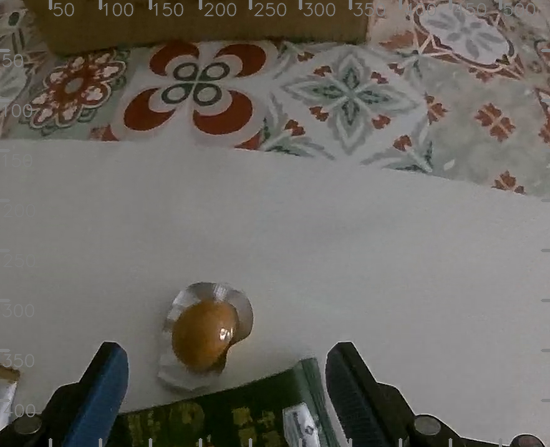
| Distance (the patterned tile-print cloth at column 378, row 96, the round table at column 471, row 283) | 114 millimeters |
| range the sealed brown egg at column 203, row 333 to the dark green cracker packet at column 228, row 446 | 43 millimeters |
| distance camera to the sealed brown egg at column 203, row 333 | 135 millimeters |
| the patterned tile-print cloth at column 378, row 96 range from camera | 206 millimeters |
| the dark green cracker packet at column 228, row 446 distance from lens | 118 millimeters |
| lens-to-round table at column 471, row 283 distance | 155 millimeters |
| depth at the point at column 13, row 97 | 228 millimeters |
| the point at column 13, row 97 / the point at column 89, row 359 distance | 211 millimeters |
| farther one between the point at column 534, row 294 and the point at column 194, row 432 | the point at column 534, row 294 |
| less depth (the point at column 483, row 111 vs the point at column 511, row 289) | the point at column 511, row 289 |
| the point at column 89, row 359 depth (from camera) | 143 millimeters |
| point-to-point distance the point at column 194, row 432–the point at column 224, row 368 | 28 millimeters |
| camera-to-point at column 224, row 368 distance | 141 millimeters |
